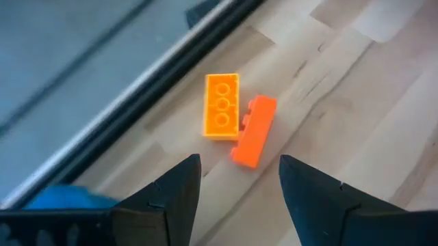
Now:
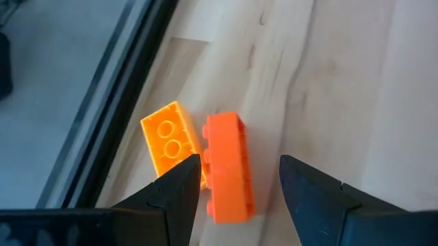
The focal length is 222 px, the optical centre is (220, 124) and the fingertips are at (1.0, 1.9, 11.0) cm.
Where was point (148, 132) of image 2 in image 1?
[209, 85]
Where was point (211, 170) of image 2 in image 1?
[245, 129]
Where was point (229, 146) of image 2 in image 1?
[263, 120]
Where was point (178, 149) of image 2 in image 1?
[226, 107]
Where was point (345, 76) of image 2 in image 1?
[355, 115]
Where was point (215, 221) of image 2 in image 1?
[234, 160]
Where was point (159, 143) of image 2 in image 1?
[214, 96]
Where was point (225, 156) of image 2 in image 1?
[258, 125]
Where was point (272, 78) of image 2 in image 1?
[307, 91]
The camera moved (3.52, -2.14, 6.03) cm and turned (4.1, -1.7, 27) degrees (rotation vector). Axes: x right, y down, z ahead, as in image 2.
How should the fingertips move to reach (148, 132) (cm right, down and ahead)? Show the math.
Match in image 1: (209, 85)
Lens distortion: small
Without the rotation = (209, 85) rotated by (-4.1, 1.7, -27) degrees = (203, 108)
Disparity in x = 203 − 148 = 55 px
Pixels from centre = 203 − 220 = -17 px
Depth = (focal length × move right − pixels from centre × move ahead) / disparity = (222 × 3.52 − (-17) × 6.03) / 55 = (781.44 − (-102.51)) / 55 = 883.95 / 55 = 16.1 cm
Right of the camera = (x − centre x) × depth / focal length = (148 − 220) × 16.1 / 222 = -5.2 cm
Down from the camera = (y − centre y) × depth / focal length = (132 − 124) × 16.1 / 222 = 0.6 cm
From the fingertips = (right, down, depth) − fingertips = (-5.2, 0.6, 16.1) − (1.0, 1.9, 11.0) = (-6.2, -1.3, 5.1) cm
If I closed now, would that point be between the fingertips? no
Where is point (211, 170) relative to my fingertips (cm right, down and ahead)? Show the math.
Match in image 1: (245, 129)
Lens distortion: small
Without the rotation = (245, 129) rotated by (-4.1, 1.7, -27) degrees = (255, 131)
Disparity in x = 255 − 211 = 44 px
Pixels from centre = 255 − 220 = 35 px
Depth = (focal length × move right − pixels from centre × move ahead) / disparity = (222 × 3.52 − 35 × 6.03) / 44 = (781.44 − 211.05) / 44 = 570.39 / 44 = 13.0 cm
Right of the camera = (x − centre x) × depth / focal length = (211 − 220) × 13.0 / 222 = -0.5 cm
Down from the camera = (y − centre y) × depth / focal length = (170 − 124) × 13.0 / 222 = 2.7 cm
From the fingertips = (right, down, depth) − fingertips = (-0.5, 2.7, 13.0) − (1.0, 1.9, 11.0) = (-1.5, 0.8, 2.0) cm
If I closed now, would that point be between the fingertips? no
